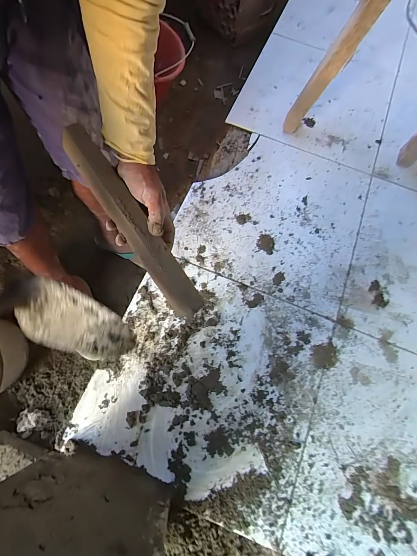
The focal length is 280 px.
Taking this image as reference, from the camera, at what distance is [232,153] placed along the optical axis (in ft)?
2.929

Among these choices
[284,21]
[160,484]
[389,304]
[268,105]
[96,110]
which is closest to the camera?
[96,110]

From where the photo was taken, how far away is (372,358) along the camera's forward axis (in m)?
0.673

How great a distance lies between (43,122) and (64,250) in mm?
540

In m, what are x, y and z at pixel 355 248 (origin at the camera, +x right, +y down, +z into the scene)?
(0.428, -0.083, 0.798)

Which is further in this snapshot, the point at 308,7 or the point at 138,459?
the point at 308,7

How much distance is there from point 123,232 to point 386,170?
93.3 centimetres

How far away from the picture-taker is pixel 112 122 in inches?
15.65

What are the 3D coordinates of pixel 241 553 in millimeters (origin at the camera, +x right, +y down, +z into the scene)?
(68, 573, 566)

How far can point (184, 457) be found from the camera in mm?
582

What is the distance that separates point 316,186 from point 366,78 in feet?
2.397

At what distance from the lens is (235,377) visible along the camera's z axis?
641 millimetres

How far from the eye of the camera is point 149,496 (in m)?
0.499

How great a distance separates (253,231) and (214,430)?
51.3cm

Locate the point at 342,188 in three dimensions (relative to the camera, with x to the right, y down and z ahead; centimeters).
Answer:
(42.2, -28.0, 86.8)

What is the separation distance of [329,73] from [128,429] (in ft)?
3.161

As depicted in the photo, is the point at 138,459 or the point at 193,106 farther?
the point at 193,106

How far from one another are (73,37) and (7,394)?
859mm

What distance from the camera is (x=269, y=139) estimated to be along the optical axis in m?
0.909

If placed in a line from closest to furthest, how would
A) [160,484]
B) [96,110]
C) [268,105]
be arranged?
[96,110] → [160,484] → [268,105]

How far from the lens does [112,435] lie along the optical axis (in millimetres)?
588

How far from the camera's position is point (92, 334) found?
35.5cm

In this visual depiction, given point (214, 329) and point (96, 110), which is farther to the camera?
point (214, 329)
